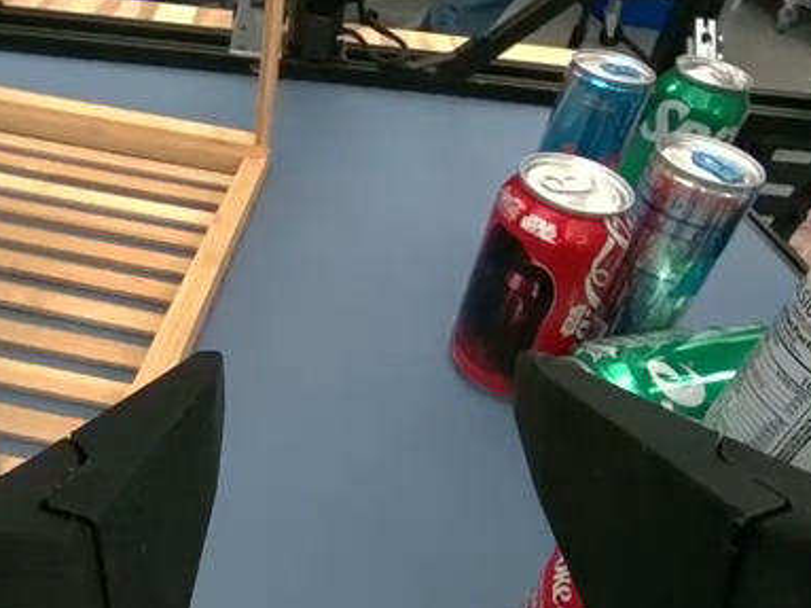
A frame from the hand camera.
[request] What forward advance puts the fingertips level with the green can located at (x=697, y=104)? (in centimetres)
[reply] 36.8 centimetres
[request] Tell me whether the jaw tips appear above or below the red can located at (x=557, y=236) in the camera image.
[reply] below
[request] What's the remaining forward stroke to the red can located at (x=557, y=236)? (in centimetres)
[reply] 20.2 centimetres
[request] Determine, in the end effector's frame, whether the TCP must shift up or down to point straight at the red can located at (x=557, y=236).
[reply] down
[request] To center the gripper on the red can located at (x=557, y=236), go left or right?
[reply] right
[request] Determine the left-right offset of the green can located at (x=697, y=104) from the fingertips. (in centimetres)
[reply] 24.9 centimetres right
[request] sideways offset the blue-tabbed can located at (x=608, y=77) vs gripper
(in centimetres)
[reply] 17.0 centimetres right
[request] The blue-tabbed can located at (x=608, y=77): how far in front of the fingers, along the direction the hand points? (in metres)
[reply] 0.329 metres
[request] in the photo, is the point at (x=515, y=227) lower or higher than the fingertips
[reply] higher
